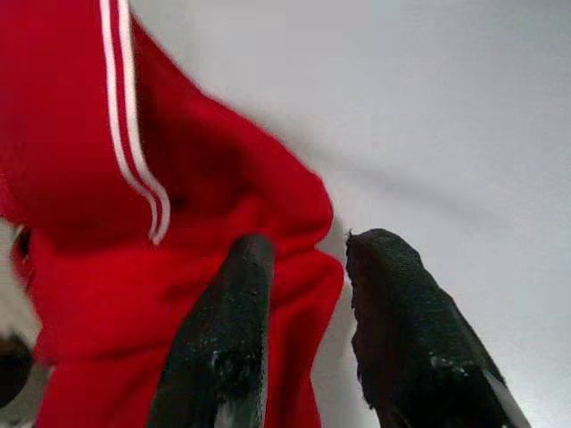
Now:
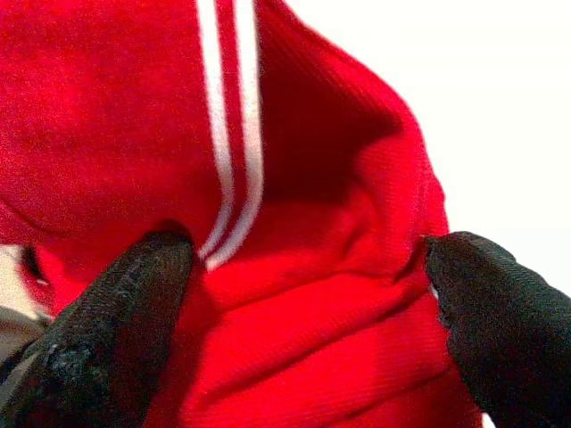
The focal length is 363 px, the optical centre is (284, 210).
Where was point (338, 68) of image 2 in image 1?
[207, 119]
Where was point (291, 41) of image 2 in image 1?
[180, 104]
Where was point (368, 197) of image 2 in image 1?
[242, 197]
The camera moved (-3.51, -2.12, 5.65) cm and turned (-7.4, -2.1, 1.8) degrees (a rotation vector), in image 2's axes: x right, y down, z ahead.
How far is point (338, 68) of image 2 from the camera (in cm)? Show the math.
In image 1: (207, 119)
Lens distortion: small
Corrected for the turn = (207, 119) rotated by (7.4, 2.1, -1.8) degrees = (214, 70)
Parallax in x = 214 - 338 = -124 px
Pixels from centre = 214 - 284 = -70 px
Depth = (focal length · move right - pixels from centre · move ahead) / parallax = (363 · (-3.51) - (-70) · 5.65) / (-124) = (-1274.13 - (-395.5)) / (-124) = -878.63 / (-124) = 7.1 cm
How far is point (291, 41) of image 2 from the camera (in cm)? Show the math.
In image 1: (180, 104)
Lens distortion: small
Corrected for the turn = (180, 104) rotated by (7.4, 2.1, -1.8) degrees = (186, 56)
Parallax in x = 186 - 291 = -105 px
Pixels from centre = 186 - 284 = -98 px
Depth = (focal length · move right - pixels from centre · move ahead) / parallax = (363 · (-3.51) - (-98) · 5.65) / (-105) = (-1274.13 - (-553.7)) / (-105) = -720.43 / (-105) = 6.9 cm
